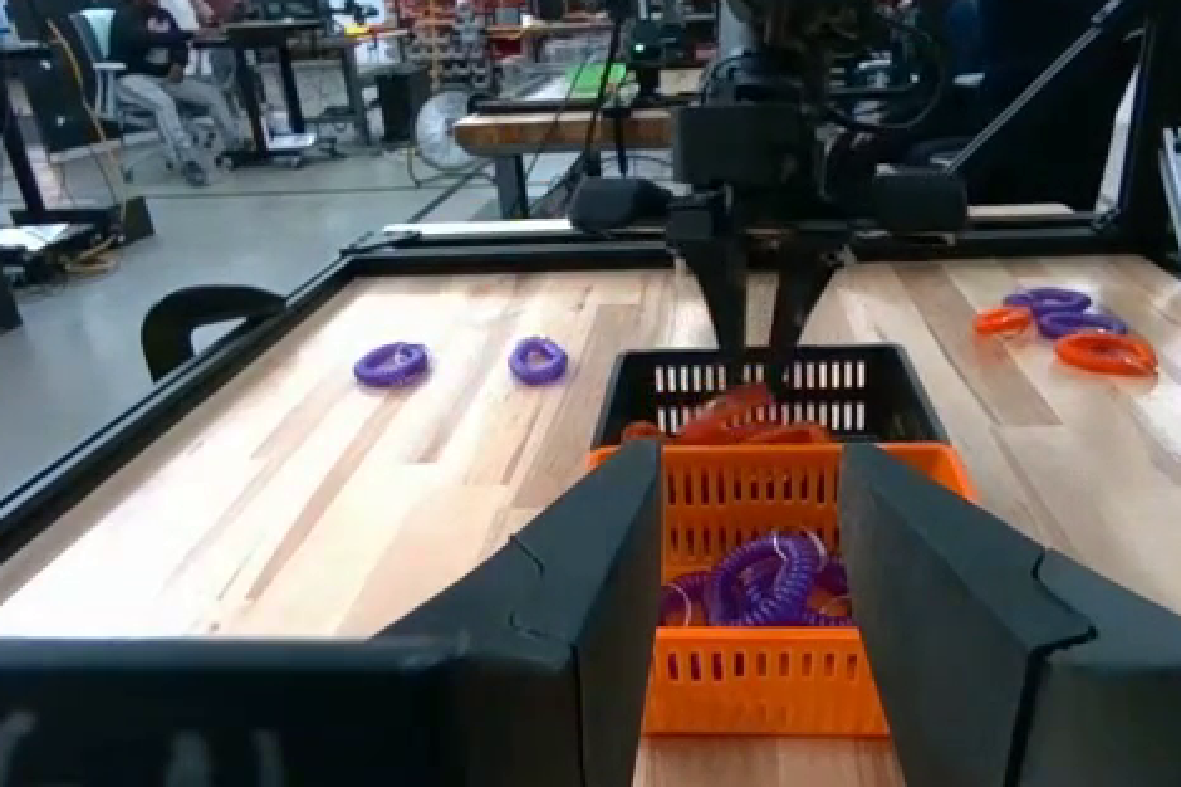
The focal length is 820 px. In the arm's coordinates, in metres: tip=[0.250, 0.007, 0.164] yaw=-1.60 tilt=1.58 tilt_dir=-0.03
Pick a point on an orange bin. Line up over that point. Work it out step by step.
Orange bin: at (745, 677)
Going straight down, the gripper lands: below the picture
Offset right in the picture ~ 0.001 m
Offset up in the picture ~ 0.119 m
Picture right, in the arm's axes = (cos(yaw), sin(yaw)) = (cos(-1.60), sin(-1.60)) = (-0.029, -1.000)
Picture up, in the arm's axes = (-sin(yaw), cos(yaw)) = (1.000, -0.029)
Move = offset right * picture right + offset up * picture up = 0.001 * (-0.029, -1.000) + 0.119 * (1.000, -0.029) = (0.119, -0.004) m
Target = tip + move = (0.250, 0.007) + (0.119, -0.004) = (0.369, 0.003) m
Length of the move = sqrt(0.119**2 + (-0.004)**2) = 0.119 m
Lined up before the move (within 0.02 m)? 0.119 >= 0.02, so no
